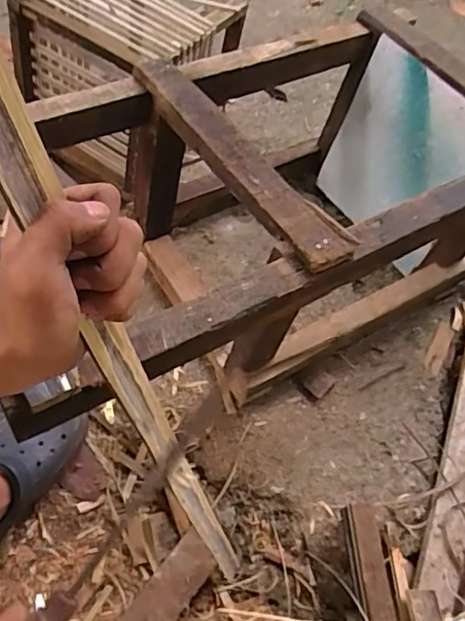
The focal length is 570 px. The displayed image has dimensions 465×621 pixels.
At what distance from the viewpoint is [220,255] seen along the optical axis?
110.1cm

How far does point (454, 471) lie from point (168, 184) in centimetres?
62.8

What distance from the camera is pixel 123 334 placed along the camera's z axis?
36.4cm

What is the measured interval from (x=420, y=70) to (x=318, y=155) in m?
0.29

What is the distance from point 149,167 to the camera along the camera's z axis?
2.988 ft

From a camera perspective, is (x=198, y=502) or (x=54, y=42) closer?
(x=198, y=502)

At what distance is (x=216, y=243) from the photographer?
1118mm

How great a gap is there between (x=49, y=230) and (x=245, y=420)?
722mm

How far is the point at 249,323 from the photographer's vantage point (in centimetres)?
64.0

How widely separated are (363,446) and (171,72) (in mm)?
645

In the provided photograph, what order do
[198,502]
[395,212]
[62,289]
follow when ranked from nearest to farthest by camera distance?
[62,289]
[198,502]
[395,212]

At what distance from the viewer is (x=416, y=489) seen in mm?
910

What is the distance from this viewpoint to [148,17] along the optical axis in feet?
3.41

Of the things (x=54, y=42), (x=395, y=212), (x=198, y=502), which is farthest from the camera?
(x=54, y=42)

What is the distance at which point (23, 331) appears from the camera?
25.9cm

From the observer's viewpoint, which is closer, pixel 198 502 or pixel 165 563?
pixel 198 502

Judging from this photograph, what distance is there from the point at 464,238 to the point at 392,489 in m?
0.45

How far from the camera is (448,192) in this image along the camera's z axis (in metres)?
0.77

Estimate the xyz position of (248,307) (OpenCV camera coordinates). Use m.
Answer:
(0.014, -0.004, 0.624)

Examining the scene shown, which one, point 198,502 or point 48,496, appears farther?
point 48,496

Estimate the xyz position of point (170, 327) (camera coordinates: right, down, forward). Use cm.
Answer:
(-6.7, 1.7, 58.4)

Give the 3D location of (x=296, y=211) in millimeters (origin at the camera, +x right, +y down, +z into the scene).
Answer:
(72, -119, 687)

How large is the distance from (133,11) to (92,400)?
805 mm
